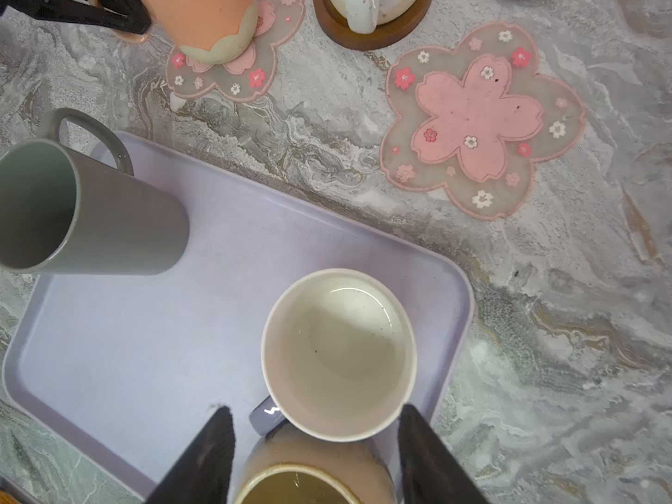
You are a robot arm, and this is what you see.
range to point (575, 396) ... 24 centimetres.
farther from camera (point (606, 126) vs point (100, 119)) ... Point (100, 119).
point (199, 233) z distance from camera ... 29 centimetres.
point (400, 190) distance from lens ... 27 centimetres.
